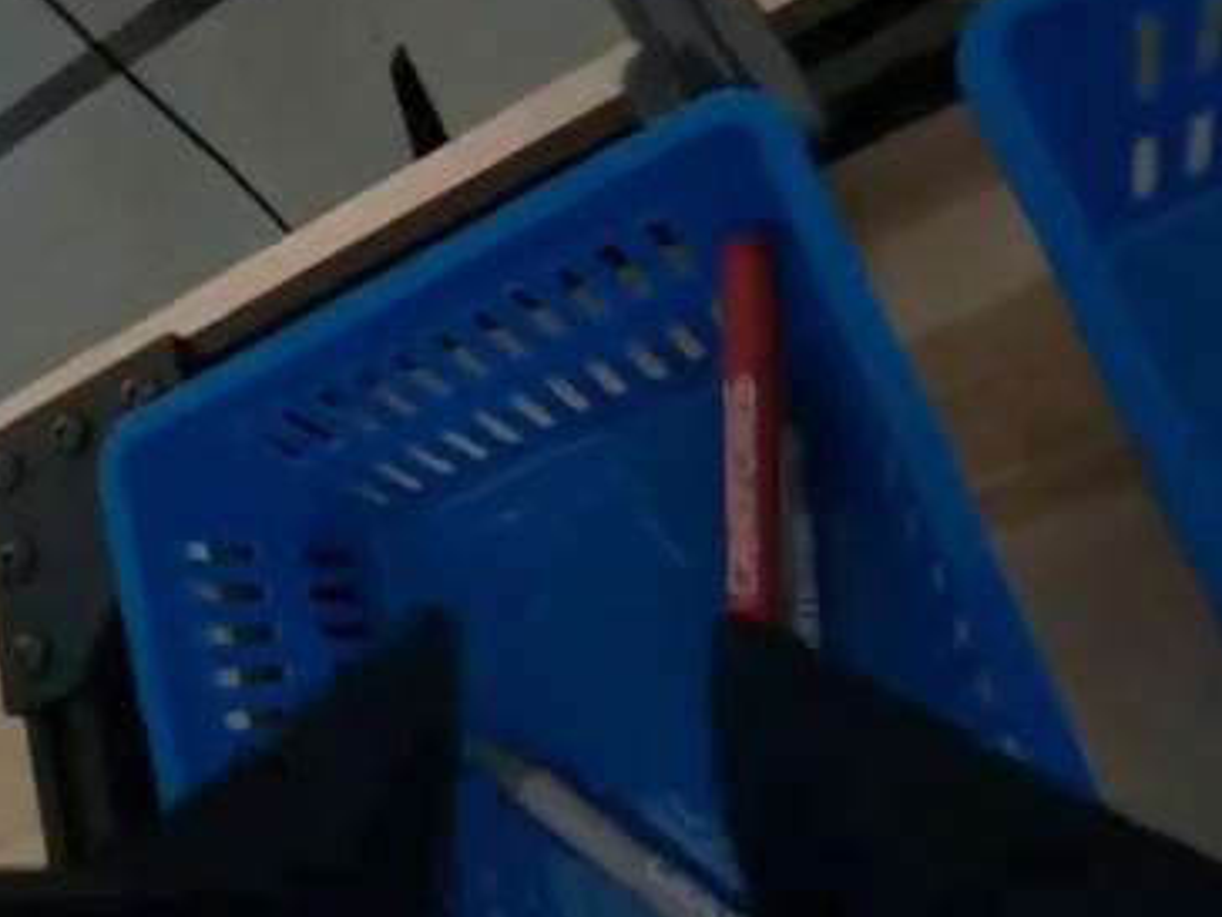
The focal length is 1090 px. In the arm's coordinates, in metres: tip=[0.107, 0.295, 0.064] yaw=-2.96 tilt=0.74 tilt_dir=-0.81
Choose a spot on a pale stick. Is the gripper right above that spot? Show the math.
Pale stick: at (582, 838)
Going straight down, the gripper lands at: (775, 703)
Gap right in the image ≈ -0.031 m
Gap up in the image ≈ -0.021 m
Image right, in the arm's axes = (cos(yaw), sin(yaw)) = (cos(-2.96), sin(-2.96)) = (-0.984, -0.181)
Image up, in the arm's axes = (-sin(yaw), cos(yaw)) = (0.181, -0.984)
Move = gap right × image right + gap up × image up = -0.031 × (-0.984, -0.181) + (-0.021) × (0.181, -0.984) = (0.027, 0.026) m
Target = tip + move = (0.107, 0.295) + (0.027, 0.026) = (0.134, 0.321) m
Length of the move = √(0.027² + 0.026²) = 0.037 m
Lined up (within 0.02 m)? 0.037 ≥ 0.02, so no
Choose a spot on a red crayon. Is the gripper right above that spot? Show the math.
Red crayon: at (740, 475)
Going straight down, the gripper lands at: (775, 703)
Gap right in the image ≈ 0.007 m, after correcting for the viewing angle (in raw pixels, the point is left of the landing spot)
Gap up in the image ≈ 0.027 m
Image right, in the arm's axes = (cos(yaw), sin(yaw)) = (cos(-2.96), sin(-2.96)) = (-0.984, -0.181)
Image up, in the arm's axes = (-sin(yaw), cos(yaw)) = (0.181, -0.984)
Move = gap right × image right + gap up × image up = 0.007 × (-0.984, -0.181) + 0.027 × (0.181, -0.984) = (-0.002, -0.028) m
Target = tip + move = (0.107, 0.295) + (-0.002, -0.028) = (0.105, 0.267) m
Length of the move = √((-0.002)² + (-0.028)²) = 0.028 m
Lined up (within 0.02 m)? 0.028 ≥ 0.02, so no
